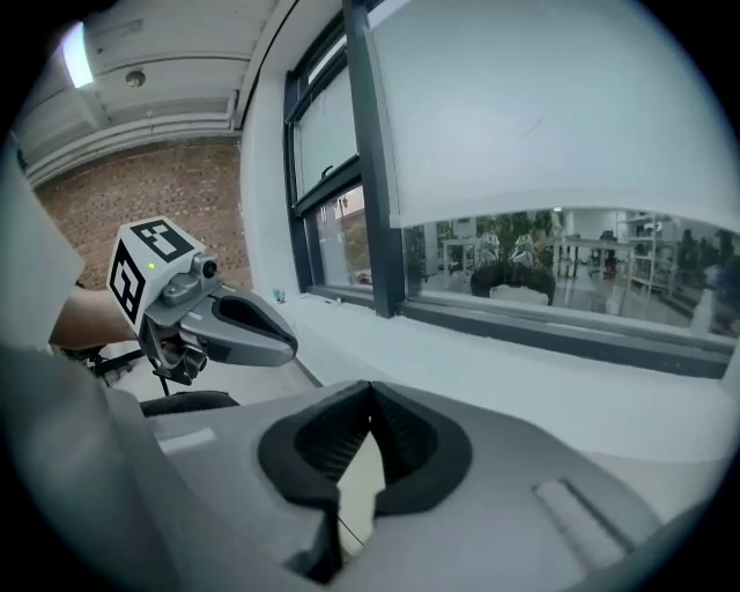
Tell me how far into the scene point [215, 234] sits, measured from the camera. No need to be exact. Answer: 154 cm
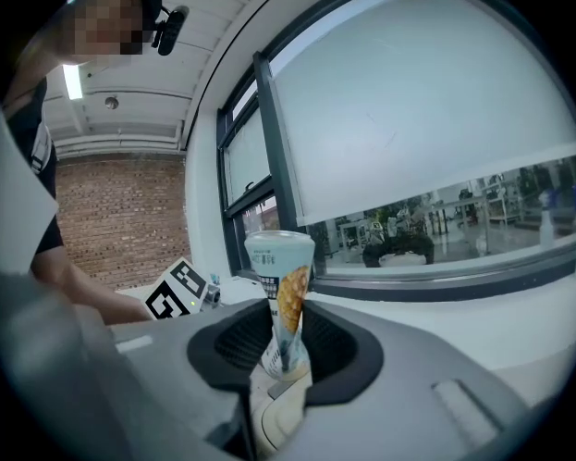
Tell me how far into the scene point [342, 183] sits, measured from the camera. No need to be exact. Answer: 59 cm
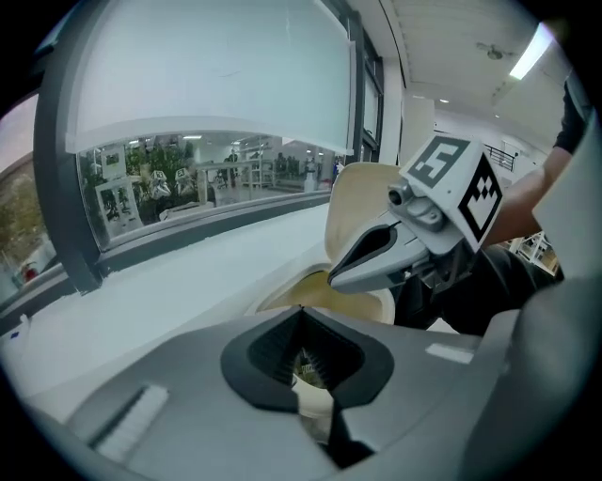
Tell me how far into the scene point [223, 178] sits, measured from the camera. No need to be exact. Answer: 53 cm
